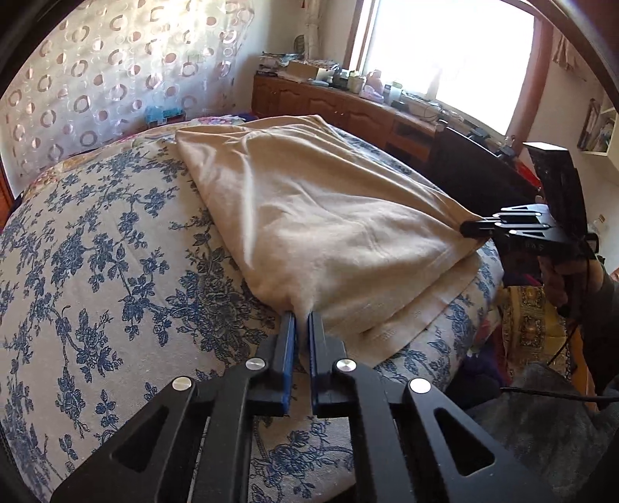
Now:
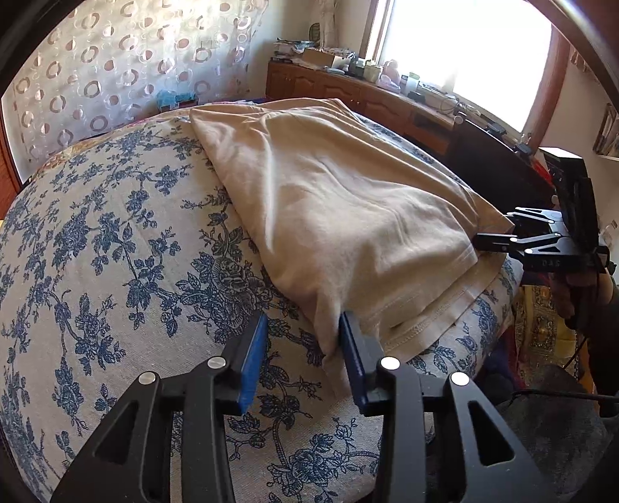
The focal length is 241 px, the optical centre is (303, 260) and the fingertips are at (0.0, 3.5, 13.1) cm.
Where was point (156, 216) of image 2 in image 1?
[146, 237]
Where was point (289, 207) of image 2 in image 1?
[267, 227]
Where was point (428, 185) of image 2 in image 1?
[401, 197]
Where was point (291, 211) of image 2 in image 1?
[268, 230]
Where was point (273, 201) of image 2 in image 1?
[252, 221]
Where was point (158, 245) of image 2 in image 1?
[148, 264]
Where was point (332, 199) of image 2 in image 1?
[307, 217]
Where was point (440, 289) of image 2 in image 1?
[411, 296]
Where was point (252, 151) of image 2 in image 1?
[233, 172]
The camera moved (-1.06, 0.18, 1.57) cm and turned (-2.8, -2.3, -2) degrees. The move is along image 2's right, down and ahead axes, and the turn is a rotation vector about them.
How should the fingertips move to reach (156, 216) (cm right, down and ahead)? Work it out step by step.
In image 1: (146, 237)
Lens distortion: too large to triangulate
Depth by eye ≈ 16.1 cm
Right of the camera ≈ -11.5 cm
Down from the camera ≈ -3.4 cm
From the fingertips = (right, down, depth) - fingertips = (-11.5, -3.4, 16.1) - (0.0, 3.5, 13.1) = (-11.5, -6.9, 3.0) cm
Between the fingers? no
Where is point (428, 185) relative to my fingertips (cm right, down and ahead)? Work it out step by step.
In image 1: (401, 197)
Lens distortion: too large to triangulate
Depth by eye ≈ 22.0 cm
Right of the camera ≈ 13.1 cm
Down from the camera ≈ -7.9 cm
From the fingertips = (right, down, depth) - fingertips = (13.1, -7.9, 22.0) - (0.0, 3.5, 13.1) = (13.1, -11.4, 8.9) cm
Between the fingers? no
